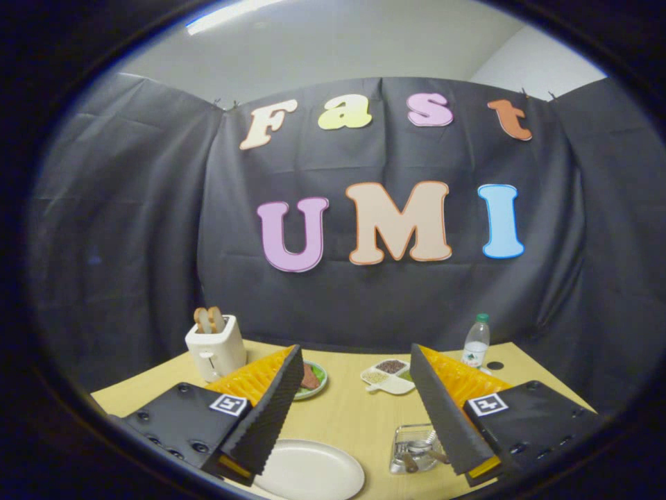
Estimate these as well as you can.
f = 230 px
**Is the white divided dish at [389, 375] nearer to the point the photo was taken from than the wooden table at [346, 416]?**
no

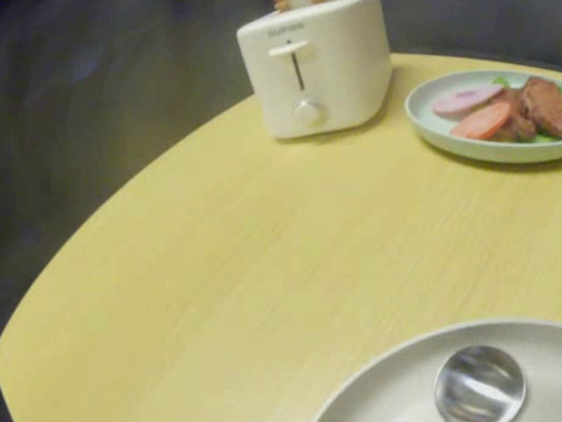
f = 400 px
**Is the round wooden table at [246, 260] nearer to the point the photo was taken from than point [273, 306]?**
no

